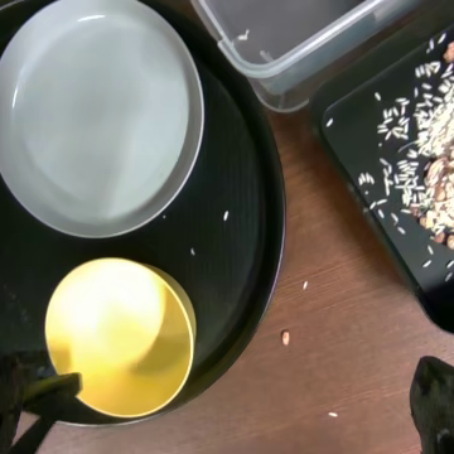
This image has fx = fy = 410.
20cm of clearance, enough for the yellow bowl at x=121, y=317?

yes

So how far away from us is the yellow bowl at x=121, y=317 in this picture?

~33.8cm

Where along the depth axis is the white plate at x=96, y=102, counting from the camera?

~33.2cm

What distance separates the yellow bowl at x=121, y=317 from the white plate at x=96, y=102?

~17.7cm

